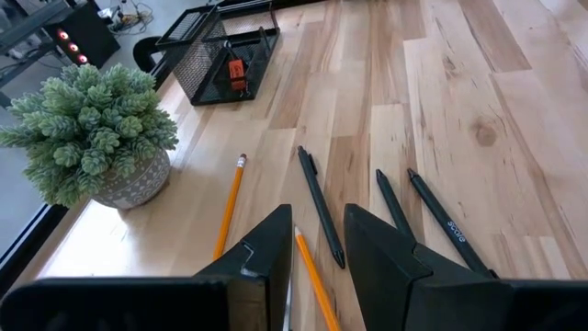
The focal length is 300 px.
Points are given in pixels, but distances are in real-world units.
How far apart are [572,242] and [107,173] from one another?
38.5 centimetres

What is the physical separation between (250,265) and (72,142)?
282mm

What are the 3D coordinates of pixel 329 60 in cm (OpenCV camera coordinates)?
(5.0, -16.1, 44.4)

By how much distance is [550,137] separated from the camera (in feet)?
0.884

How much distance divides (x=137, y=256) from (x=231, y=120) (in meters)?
0.201

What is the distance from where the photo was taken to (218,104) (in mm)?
441

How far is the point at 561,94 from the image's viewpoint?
0.298m

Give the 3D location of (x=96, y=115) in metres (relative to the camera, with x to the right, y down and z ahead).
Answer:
(-0.179, -0.047, 0.264)

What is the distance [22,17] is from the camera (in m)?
2.777

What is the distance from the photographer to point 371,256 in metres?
0.077

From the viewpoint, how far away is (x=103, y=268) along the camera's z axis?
0.299m

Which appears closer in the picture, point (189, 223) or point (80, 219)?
point (189, 223)

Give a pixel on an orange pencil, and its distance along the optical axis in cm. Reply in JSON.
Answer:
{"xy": [315, 280], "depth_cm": 23.4}

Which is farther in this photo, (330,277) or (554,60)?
(554,60)

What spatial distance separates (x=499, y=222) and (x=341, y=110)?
0.667ft

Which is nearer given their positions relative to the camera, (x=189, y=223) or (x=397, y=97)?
(x=189, y=223)

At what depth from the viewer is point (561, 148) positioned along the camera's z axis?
0.260 metres

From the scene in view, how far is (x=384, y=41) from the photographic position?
0.441 m
